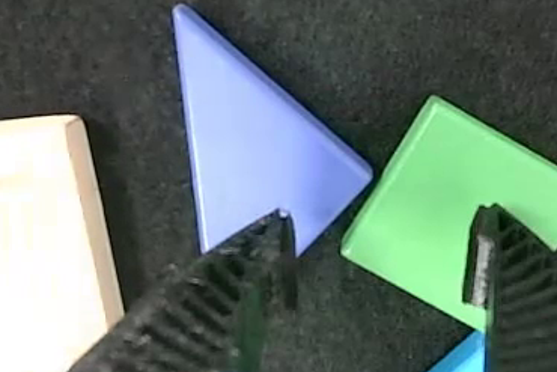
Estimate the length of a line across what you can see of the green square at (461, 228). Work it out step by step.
True size ≈ 3.6 cm
Opposite edges: (421, 298), (513, 141)
Apparent size = √((513 − 421)² + (298 − 141)²) = 182 px
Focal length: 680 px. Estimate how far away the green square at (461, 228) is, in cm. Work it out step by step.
Depth = focal length × true size ÷ apparent size = 680 × 3.6 ÷ 182 = 13.5 cm
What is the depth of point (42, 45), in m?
0.132
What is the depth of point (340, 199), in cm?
12.8
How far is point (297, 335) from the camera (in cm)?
14.7
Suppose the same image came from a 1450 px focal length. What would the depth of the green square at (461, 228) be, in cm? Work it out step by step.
Depth = focal length × true size ÷ apparent size = 1450 × 3.6 ÷ 182 = 28.7 cm
